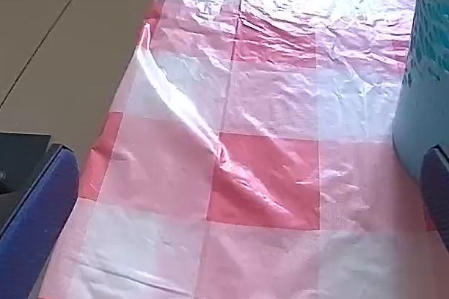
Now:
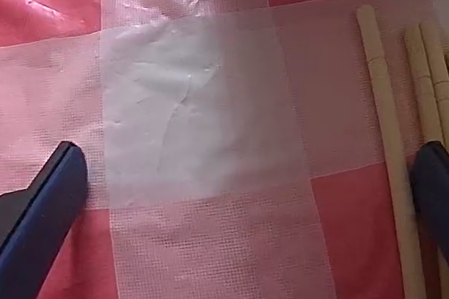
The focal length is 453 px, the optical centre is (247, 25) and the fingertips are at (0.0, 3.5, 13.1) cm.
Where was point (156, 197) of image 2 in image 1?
out of view
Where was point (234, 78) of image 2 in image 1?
[402, 273]
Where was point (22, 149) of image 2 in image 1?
out of view
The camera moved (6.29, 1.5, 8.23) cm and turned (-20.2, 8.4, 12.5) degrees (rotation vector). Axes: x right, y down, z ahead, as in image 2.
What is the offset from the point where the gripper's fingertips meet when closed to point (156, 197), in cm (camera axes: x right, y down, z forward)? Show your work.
Match in image 1: out of view, so can't triangulate
Estimated depth ≈ 11.3 cm
Right of the camera ≈ -2.4 cm
Down from the camera ≈ 4.6 cm
From the fingertips = (right, down, depth) − fingertips = (-2.4, 4.6, 11.3) − (0.0, 3.5, 13.1) = (-2.4, 1.1, -1.8) cm
Between the fingers? maybe
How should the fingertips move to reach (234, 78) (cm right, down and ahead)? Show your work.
Match in image 1: (402, 273)
Lens distortion: too large to triangulate
Estimated depth ≈ 13.2 cm
Right of the camera = (x − centre x) × depth / focal length = (234 − 247) × 13.2 / 453 = -0.4 cm
Down from the camera = (y − centre y) × depth / focal length = (78 − 25) × 13.2 / 453 = 1.5 cm
From the fingertips = (right, down, depth) − fingertips = (-0.4, 1.5, 13.2) − (0.0, 3.5, 13.1) = (-0.4, -2.0, 0.1) cm
Between the fingers? maybe
